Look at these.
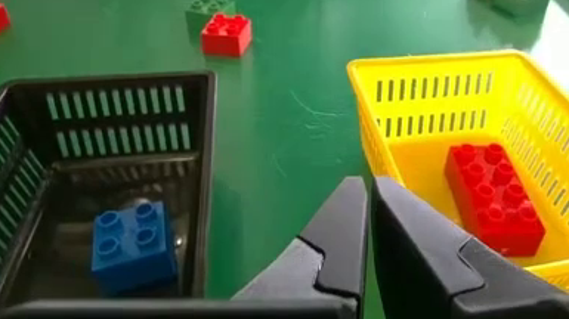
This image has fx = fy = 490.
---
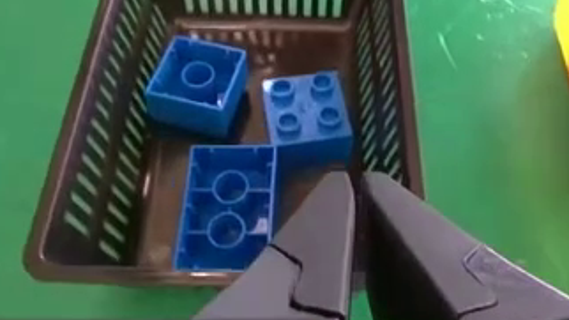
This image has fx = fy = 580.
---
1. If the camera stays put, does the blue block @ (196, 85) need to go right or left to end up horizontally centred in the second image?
Right.
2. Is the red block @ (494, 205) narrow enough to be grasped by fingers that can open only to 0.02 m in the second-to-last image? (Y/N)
N.
